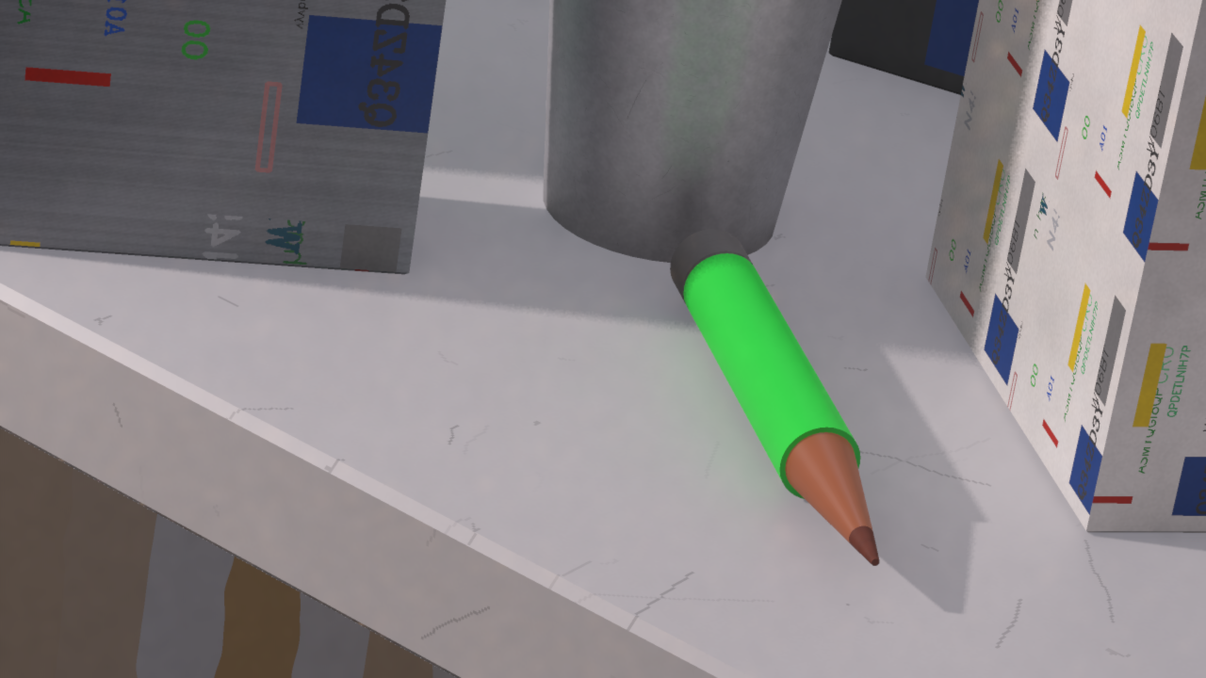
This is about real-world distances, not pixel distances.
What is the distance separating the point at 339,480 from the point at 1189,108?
6.49 inches

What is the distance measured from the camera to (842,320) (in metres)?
0.883

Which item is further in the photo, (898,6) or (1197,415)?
(898,6)

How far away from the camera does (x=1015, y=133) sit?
85.6 cm

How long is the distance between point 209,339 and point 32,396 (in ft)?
0.122

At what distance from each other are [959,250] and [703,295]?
0.058 m

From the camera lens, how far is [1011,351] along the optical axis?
0.856 m

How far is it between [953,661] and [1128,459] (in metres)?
0.064

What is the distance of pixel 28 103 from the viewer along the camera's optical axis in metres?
0.846

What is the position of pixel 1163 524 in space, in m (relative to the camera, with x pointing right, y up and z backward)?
(0.103, -0.034, -0.821)

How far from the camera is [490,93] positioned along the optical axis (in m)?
0.956

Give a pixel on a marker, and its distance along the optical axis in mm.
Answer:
(774,382), 824 mm

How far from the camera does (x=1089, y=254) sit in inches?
32.22

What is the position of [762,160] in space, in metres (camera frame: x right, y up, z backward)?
(0.032, 0.035, -0.889)

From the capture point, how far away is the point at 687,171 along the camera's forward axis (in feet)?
2.898

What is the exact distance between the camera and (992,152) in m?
0.868

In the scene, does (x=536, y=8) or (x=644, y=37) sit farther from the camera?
(x=536, y=8)

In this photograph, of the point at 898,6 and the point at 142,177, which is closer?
the point at 142,177
